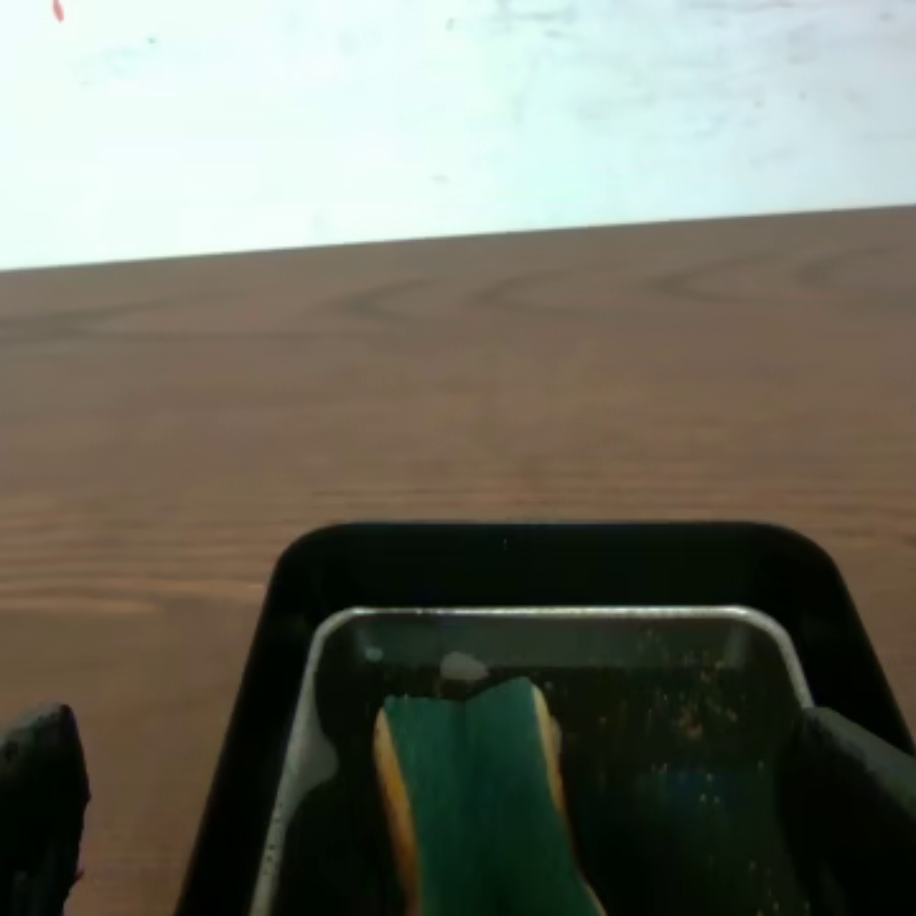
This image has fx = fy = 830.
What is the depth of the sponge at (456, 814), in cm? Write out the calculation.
True span ≈ 4.7 cm
Edge pixels: (391, 829), (560, 792)
Span in the image = √((560 - 391)² + (829 - 792)²) = 173 px
Depth = focal length × true span / span in the image = 830 × 4.7 / 173 = 22.5 cm
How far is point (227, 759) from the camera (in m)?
0.232
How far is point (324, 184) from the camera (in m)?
0.567
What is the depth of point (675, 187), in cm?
57.1
